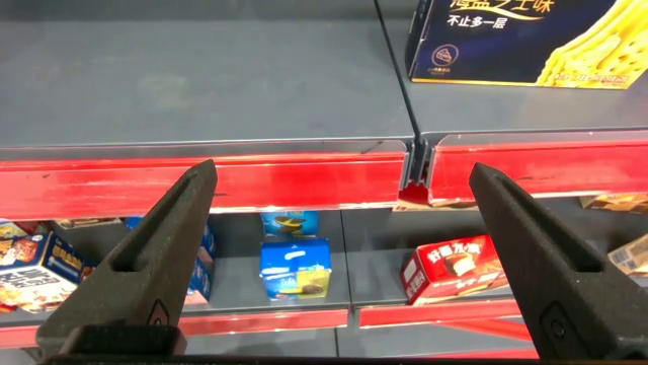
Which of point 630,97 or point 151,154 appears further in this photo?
point 630,97

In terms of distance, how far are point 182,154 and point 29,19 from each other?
0.678 ft

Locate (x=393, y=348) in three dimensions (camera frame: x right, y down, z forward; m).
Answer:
(0.136, 0.322, 0.636)

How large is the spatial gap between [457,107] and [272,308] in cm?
45.3

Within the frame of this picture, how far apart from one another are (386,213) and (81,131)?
21.29 inches

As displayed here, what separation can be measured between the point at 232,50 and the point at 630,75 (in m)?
0.292

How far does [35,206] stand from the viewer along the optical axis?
20.8 cm

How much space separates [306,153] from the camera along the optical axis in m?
0.207

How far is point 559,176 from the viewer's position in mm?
226

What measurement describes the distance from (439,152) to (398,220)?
1.515ft

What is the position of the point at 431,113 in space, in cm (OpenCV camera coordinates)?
(7.4, -4.7, 22.4)

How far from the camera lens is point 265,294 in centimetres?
56.2

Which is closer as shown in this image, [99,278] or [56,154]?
[99,278]

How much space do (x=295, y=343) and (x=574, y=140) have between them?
56.8 centimetres

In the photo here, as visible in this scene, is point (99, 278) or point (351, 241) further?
point (351, 241)

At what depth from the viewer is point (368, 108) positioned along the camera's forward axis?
227 millimetres

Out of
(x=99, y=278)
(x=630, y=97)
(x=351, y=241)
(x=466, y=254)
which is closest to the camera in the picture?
(x=99, y=278)

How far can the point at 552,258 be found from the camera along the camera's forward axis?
0.081 metres

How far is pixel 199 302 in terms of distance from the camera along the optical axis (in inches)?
21.31

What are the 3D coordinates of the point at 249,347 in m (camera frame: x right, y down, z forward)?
(-0.137, 0.310, 0.618)

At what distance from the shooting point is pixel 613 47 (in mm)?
216

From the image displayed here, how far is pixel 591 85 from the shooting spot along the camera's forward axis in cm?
24.1

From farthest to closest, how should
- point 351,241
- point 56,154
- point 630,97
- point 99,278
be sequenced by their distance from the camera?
point 351,241
point 630,97
point 56,154
point 99,278
